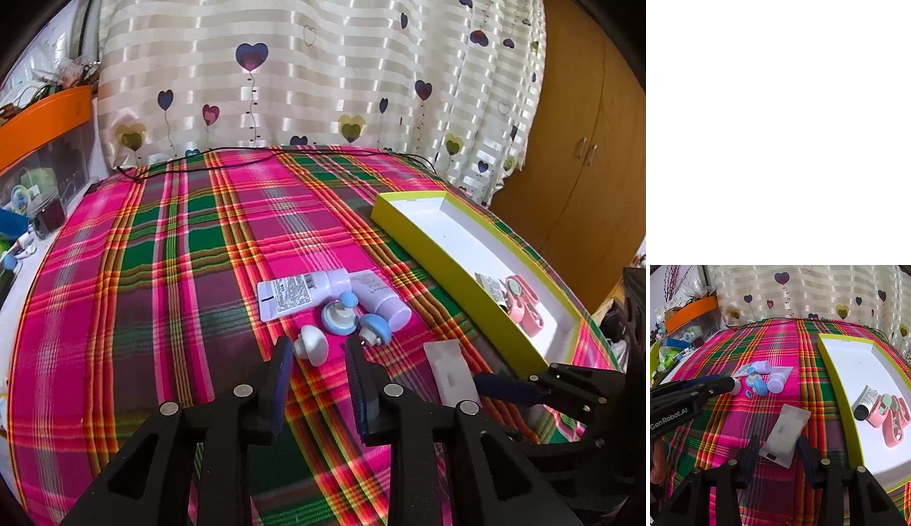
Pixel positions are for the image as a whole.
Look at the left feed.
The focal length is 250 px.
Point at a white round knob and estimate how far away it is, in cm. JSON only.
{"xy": [311, 344], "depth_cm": 14.2}
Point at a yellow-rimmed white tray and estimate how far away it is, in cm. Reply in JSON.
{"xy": [457, 279], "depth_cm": 20.7}
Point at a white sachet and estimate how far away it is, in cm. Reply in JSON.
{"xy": [450, 371], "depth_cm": 15.7}
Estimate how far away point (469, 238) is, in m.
0.31
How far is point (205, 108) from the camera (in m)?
0.39
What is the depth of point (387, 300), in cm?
17.5
